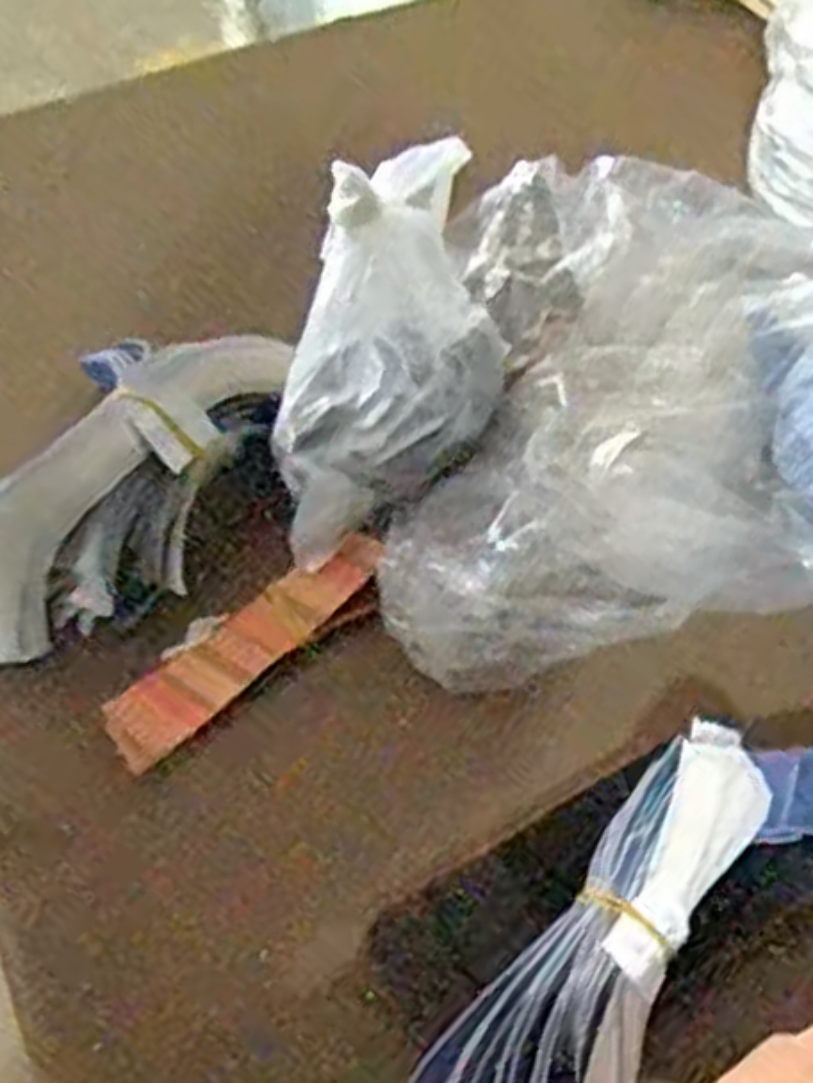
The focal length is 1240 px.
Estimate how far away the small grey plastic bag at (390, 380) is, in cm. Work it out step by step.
Opposite edges: (414, 146), (320, 564)
Physical size ≈ 17.9 cm
Apparent size = √((414 - 320)² + (564 - 146)²) = 428 px
Depth = focal length · physical size / apparent size = 1240 · 17.9 / 428 = 51.9 cm
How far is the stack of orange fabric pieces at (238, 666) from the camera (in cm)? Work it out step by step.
Opposite edges: (113, 745), (381, 546)
Physical size ≈ 13.4 cm
Apparent size = √((381 - 113)² + (745 - 546)²) = 334 px
Depth = focal length · physical size / apparent size = 1240 · 13.4 / 334 = 49.7 cm
